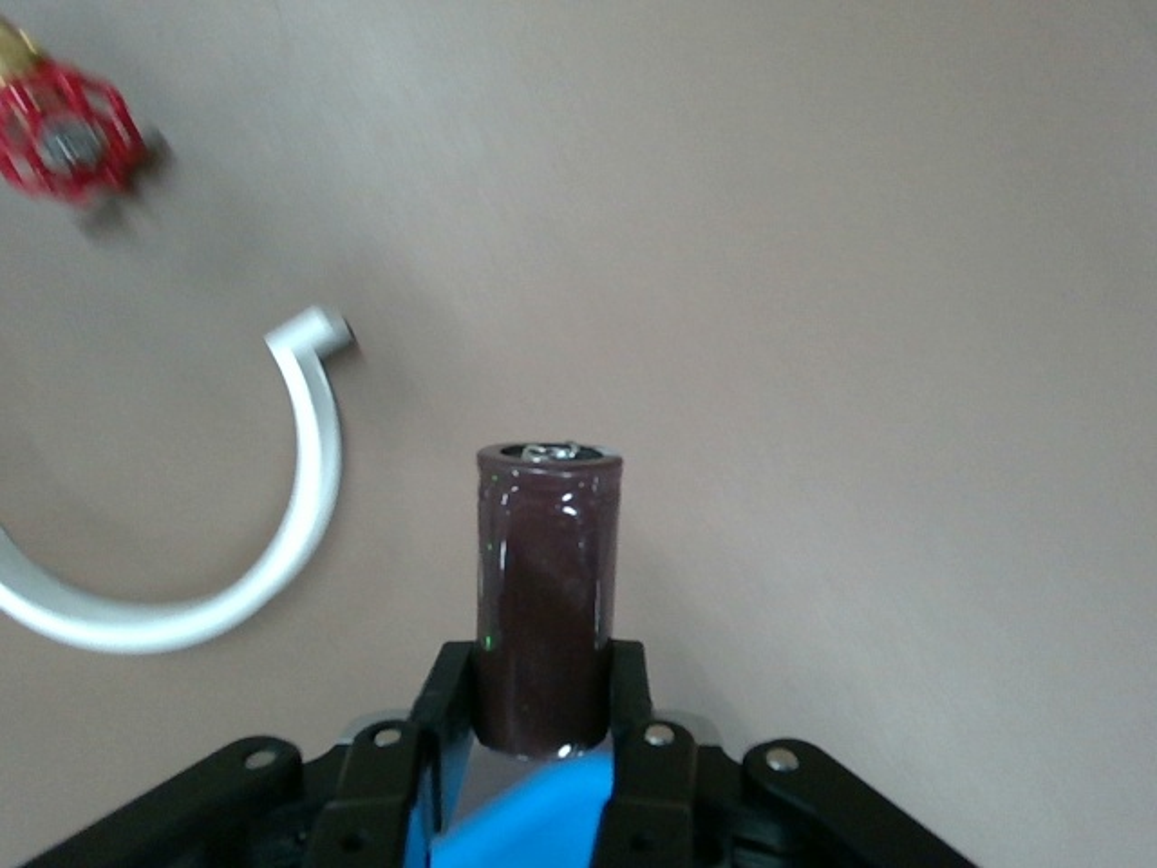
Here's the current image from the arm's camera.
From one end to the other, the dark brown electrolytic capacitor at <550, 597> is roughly 0.06 meters.
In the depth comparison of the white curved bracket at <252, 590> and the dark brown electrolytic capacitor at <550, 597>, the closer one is the dark brown electrolytic capacitor.
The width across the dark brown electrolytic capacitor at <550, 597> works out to 0.03 meters.
